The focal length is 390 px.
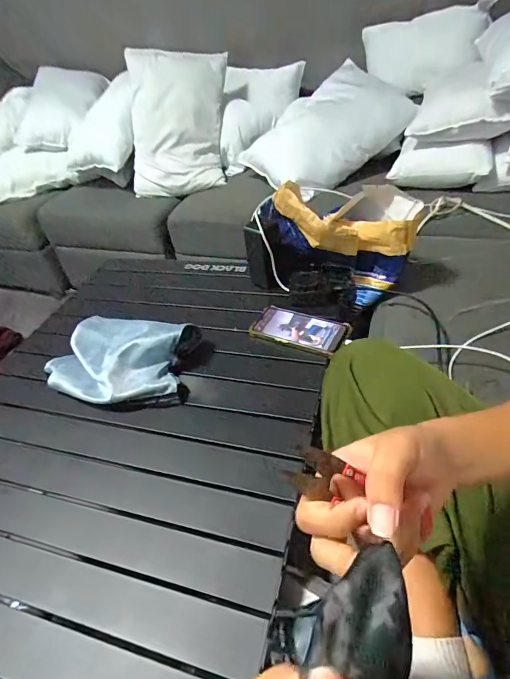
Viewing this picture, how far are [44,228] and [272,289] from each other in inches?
41.24

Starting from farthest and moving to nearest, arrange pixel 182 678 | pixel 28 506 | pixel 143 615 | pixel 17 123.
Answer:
pixel 17 123, pixel 28 506, pixel 143 615, pixel 182 678

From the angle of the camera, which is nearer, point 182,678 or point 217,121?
point 182,678

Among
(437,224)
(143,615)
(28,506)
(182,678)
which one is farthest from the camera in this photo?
(437,224)

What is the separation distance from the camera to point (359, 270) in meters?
0.813

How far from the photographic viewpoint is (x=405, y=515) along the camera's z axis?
0.234 m

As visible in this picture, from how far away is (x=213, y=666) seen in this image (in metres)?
0.358

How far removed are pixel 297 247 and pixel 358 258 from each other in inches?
5.00

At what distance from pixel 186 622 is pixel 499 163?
120.1cm

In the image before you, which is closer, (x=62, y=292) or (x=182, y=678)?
(x=182, y=678)

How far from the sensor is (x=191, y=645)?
0.374m

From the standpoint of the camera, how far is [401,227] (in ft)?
2.263

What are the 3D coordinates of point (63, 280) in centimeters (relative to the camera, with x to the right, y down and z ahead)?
(-82.8, -25.4, 169.6)

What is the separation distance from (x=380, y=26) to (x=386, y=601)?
1644 millimetres

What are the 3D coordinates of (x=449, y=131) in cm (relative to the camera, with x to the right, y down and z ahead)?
(50.3, -53.8, 101.4)

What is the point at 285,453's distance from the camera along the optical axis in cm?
52.2

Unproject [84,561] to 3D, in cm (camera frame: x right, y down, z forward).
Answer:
(-19.5, 25.4, 44.9)

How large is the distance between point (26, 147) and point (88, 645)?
167.2 cm

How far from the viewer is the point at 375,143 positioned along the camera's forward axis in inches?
56.12

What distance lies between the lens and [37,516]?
498 mm

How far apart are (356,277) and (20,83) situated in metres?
1.557

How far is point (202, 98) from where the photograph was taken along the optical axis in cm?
129.7
